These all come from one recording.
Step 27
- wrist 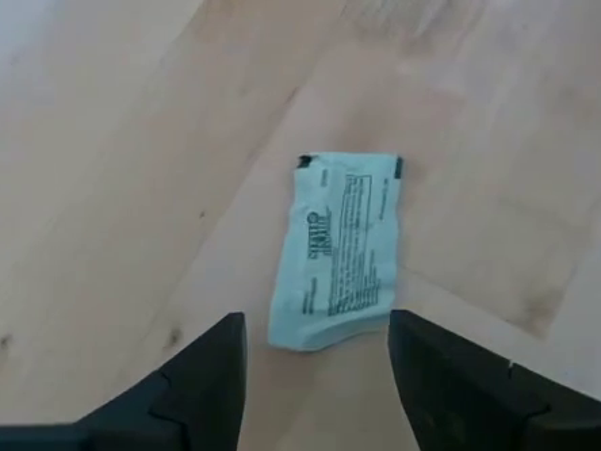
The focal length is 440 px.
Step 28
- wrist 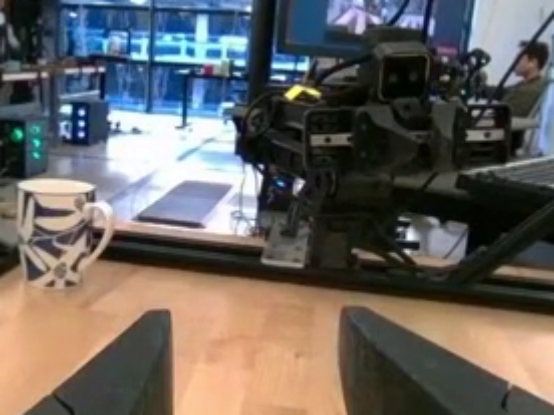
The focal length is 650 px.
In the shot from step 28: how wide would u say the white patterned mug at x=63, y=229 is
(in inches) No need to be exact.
Something like 4 in.
